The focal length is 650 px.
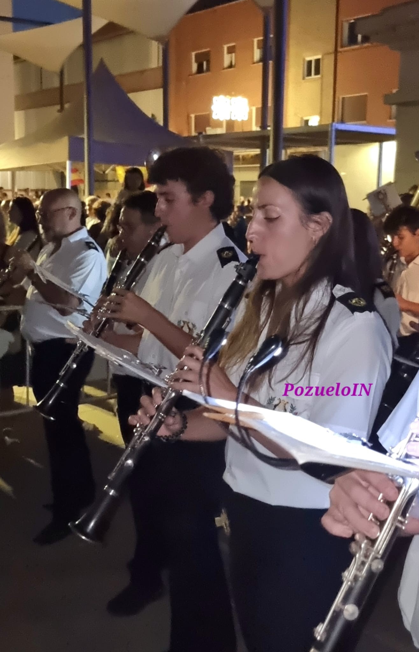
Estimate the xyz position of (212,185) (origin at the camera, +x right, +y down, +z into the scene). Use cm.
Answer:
(1, -52, 239)

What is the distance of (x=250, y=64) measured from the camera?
2206 cm

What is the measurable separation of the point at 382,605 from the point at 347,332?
207cm

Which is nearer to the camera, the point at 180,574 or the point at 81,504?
the point at 180,574

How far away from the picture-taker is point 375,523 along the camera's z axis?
1.10 m

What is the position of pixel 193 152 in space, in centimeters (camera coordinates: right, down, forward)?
(-6, -64, 239)

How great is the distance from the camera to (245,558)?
1610 millimetres

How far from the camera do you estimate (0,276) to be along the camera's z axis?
445cm

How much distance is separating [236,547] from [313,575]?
0.23 meters

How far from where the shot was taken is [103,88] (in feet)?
33.9

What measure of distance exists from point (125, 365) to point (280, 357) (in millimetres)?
369

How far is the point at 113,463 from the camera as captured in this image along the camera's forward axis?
4539mm

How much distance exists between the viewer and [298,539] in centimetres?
151

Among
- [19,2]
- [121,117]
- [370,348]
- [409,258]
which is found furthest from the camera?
[19,2]

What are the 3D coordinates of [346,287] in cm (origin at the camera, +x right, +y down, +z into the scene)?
(32, -9, 154)

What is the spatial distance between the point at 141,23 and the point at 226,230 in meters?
9.41

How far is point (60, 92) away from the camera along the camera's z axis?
64.1 feet

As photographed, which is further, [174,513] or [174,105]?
[174,105]

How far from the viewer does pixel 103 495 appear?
6.86 feet

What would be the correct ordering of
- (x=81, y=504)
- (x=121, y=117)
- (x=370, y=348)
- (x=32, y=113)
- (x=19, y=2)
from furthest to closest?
1. (x=32, y=113)
2. (x=19, y=2)
3. (x=121, y=117)
4. (x=81, y=504)
5. (x=370, y=348)

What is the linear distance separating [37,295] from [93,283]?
36 centimetres

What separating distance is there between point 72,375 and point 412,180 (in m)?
5.75
